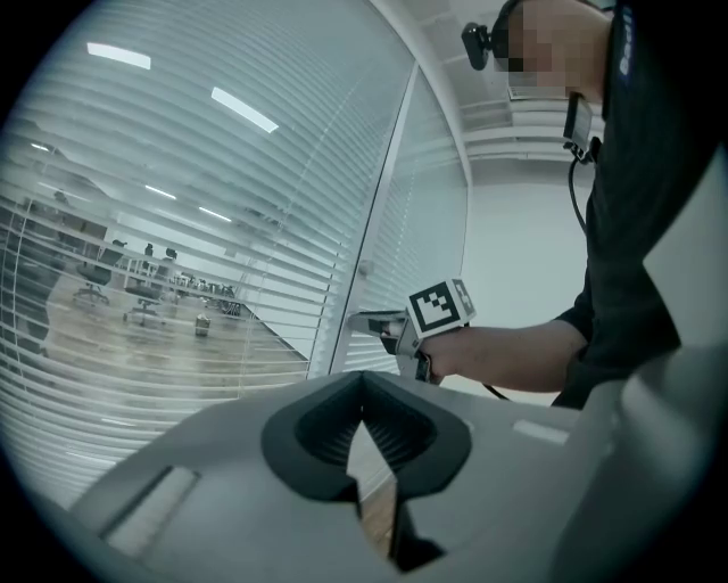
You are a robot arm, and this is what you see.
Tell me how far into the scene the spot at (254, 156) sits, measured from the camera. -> 17.6 centimetres
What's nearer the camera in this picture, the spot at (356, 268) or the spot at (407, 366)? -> the spot at (407, 366)
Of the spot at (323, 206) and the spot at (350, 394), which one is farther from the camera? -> the spot at (323, 206)
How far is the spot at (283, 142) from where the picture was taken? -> 19.9 centimetres
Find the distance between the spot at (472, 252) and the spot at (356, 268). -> 97.4 centimetres
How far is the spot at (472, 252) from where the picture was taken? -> 97.7 centimetres
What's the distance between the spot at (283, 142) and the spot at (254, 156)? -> 5.5 centimetres
